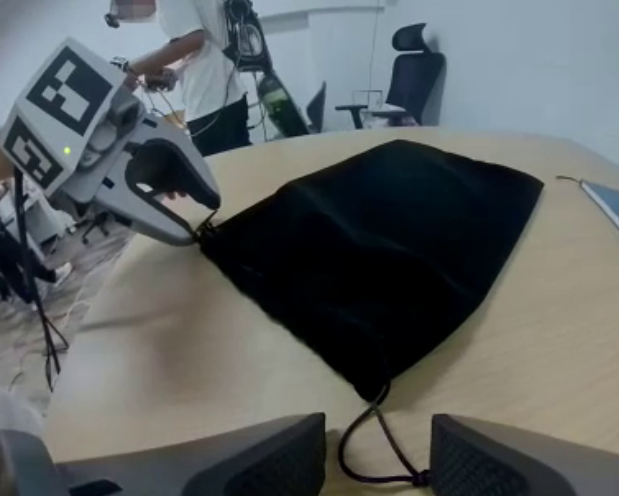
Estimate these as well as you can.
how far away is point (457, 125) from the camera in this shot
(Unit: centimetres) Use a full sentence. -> The estimated depth of point (457, 125) from the camera is 117.1 centimetres.
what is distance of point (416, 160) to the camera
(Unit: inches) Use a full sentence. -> The z-distance from the camera to point (416, 160) is 12.0 inches.
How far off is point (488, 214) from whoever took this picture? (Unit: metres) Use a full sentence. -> From where the picture was taken, point (488, 214) is about 0.196 metres away.
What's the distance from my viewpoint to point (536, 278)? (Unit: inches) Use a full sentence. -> Along the camera's viewing axis, point (536, 278) is 5.2 inches out.
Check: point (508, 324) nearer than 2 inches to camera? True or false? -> False
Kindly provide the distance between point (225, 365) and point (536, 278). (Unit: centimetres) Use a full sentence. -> The real-world distance between point (225, 365) and point (536, 278) is approximately 22.8 centimetres.
